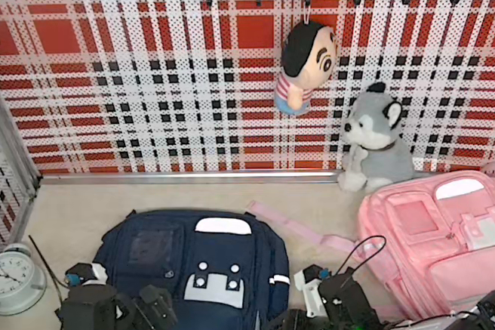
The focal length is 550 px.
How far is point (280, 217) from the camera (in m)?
1.154
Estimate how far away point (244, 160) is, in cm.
128.1
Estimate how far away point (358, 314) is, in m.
0.810
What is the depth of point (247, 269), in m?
1.029
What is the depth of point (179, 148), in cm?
125.2
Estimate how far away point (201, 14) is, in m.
0.986
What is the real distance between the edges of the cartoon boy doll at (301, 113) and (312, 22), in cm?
15.5
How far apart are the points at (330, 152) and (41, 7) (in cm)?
65.5
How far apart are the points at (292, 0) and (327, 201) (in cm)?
42.5
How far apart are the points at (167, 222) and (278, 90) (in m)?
0.330
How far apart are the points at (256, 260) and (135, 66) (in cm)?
44.3
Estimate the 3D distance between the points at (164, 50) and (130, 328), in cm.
55.2
